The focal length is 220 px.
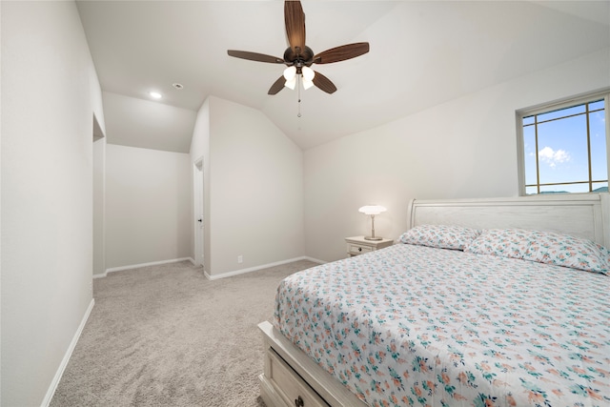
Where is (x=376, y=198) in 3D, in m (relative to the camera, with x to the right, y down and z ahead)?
(1.10, -0.07, 3.39)

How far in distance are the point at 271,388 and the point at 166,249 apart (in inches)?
166

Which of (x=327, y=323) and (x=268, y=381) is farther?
(x=268, y=381)

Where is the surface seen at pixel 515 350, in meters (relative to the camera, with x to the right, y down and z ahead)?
(0.67, 0.47, 0.69)

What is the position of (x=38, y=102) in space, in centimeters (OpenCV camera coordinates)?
(-159, -60, 130)

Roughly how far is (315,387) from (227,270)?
9.48 feet

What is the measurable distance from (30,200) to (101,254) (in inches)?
123

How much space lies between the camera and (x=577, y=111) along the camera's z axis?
79.4 inches

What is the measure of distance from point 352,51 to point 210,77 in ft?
7.12

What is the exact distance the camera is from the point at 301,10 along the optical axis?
150 centimetres

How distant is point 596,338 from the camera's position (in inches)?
28.8

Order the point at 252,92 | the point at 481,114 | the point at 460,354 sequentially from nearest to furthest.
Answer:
the point at 460,354 < the point at 481,114 < the point at 252,92

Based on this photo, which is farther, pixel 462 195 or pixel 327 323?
pixel 462 195

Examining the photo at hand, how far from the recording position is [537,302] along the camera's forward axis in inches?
39.6

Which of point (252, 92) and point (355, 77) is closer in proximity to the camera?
point (355, 77)

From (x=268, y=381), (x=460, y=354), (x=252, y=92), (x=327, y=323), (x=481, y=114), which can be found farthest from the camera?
(x=252, y=92)

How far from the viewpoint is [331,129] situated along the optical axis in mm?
3773

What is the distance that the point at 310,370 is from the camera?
1062 mm

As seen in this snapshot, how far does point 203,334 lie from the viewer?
6.57 ft

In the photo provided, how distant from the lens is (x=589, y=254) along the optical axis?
1458mm

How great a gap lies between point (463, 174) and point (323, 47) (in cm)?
216

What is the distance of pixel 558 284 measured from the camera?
3.94ft

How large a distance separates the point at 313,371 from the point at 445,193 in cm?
250
